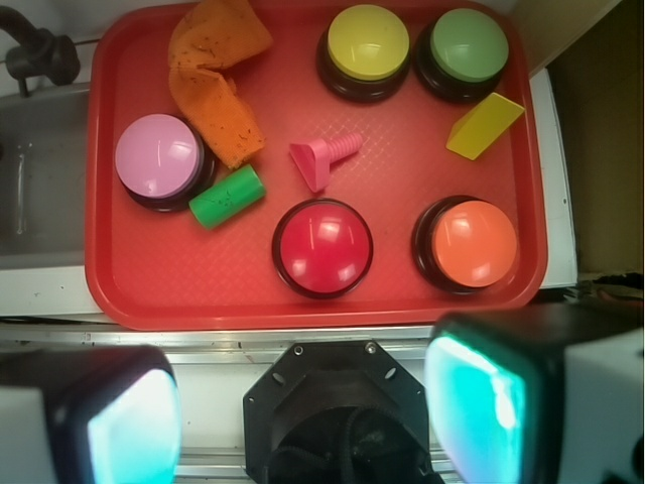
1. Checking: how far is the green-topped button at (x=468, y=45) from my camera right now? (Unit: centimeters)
28 centimeters.
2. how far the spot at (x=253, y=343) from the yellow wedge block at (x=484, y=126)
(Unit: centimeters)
27 centimeters.
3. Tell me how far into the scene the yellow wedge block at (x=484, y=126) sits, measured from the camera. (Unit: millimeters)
275 millimeters.
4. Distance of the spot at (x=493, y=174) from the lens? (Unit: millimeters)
310 millimeters.
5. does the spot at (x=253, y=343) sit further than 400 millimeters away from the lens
No.
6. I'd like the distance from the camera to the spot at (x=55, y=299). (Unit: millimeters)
303 millimeters.
